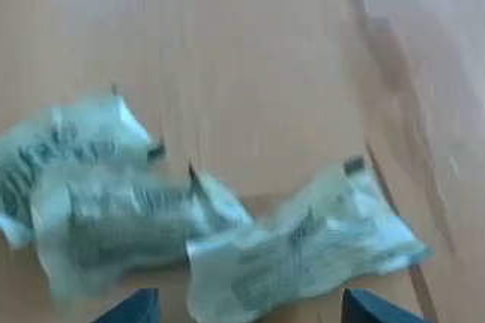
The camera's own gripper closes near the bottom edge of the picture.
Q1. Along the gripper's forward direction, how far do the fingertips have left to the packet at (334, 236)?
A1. 20 millimetres

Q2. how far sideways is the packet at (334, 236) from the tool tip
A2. 19 millimetres to the right

